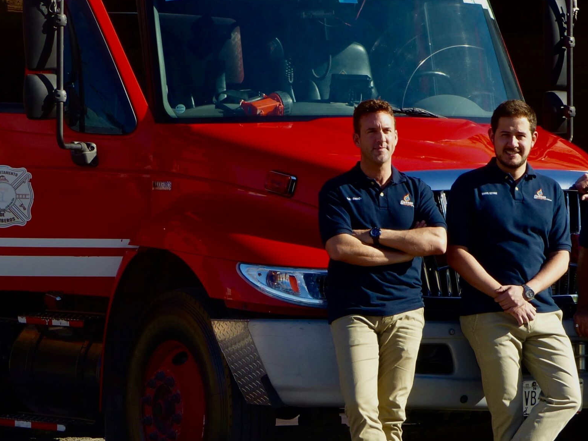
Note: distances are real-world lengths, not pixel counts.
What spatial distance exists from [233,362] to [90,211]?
7.43ft

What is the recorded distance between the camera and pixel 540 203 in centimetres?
1406

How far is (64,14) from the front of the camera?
1594 cm

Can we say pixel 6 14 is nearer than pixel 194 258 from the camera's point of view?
No

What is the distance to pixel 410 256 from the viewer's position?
13.7m

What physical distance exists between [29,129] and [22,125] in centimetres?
8

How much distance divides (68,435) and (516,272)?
5067 millimetres

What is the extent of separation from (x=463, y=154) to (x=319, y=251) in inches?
42.5

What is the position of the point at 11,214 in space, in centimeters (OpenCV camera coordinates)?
(-148, -3, 1656)

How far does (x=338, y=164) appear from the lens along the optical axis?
1433 centimetres

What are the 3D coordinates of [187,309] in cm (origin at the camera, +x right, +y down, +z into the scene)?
(-49, 41, 1447)

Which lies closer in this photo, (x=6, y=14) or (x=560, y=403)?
(x=560, y=403)

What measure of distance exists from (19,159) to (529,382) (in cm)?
352

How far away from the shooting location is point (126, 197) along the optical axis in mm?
15623

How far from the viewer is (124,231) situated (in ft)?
51.4

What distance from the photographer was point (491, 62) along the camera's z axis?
659 inches

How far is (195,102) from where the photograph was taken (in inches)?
608

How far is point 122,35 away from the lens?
623 inches

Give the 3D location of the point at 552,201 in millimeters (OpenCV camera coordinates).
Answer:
(1157, -87, 14155)

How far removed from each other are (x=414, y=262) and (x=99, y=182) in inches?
97.9
